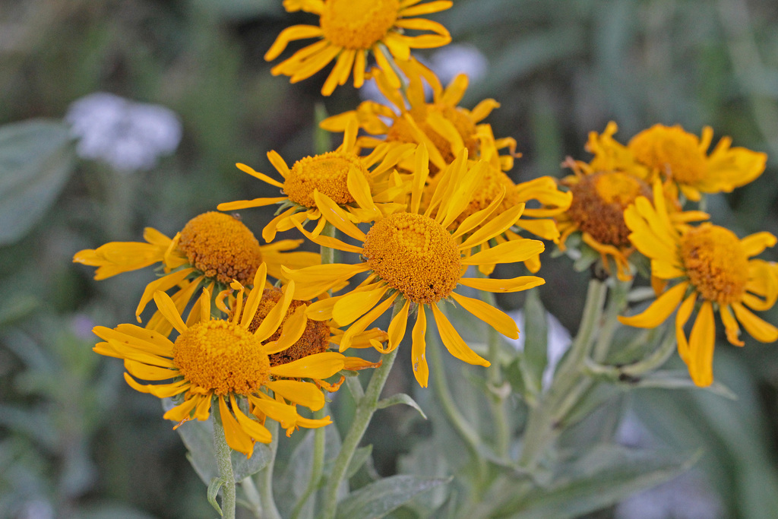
* **breadth of the small yellow bloom near (x=420, y=264):** 5.4 centimeters
* **breadth of the daisy-like flower near (x=225, y=366):** 5.2 centimeters
* **the daisy-like flower near (x=225, y=366) camera depth:** 20.3 centimeters
